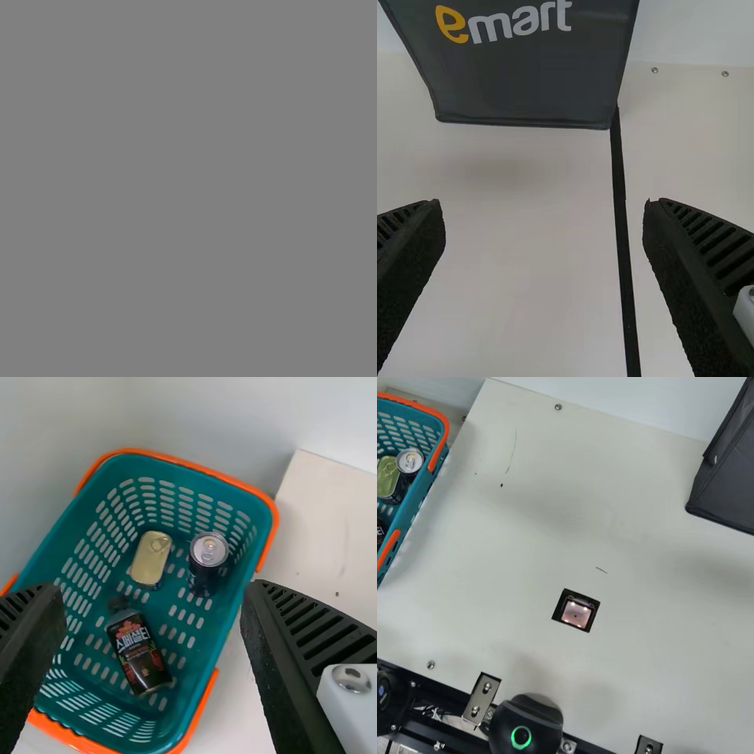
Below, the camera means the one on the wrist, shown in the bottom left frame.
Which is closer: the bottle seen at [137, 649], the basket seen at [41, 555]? The basket.
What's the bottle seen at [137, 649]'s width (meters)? 0.060 m.
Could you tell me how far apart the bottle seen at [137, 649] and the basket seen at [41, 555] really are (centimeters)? 19.7 cm.
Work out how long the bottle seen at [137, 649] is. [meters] 0.161 m.
